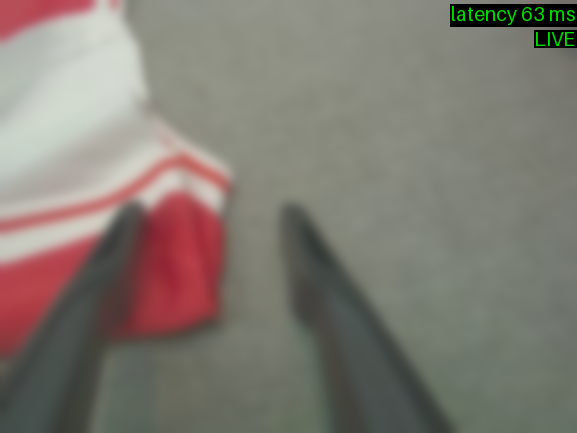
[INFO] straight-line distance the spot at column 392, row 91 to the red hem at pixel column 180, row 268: 90mm.
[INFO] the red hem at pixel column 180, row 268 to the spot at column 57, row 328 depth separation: 36mm.
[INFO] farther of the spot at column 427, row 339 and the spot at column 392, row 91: The spot at column 392, row 91.
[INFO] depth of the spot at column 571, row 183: 115mm.
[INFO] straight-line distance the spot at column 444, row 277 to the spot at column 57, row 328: 89mm.
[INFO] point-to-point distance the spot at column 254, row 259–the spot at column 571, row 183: 87mm.
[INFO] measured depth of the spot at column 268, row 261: 106mm.
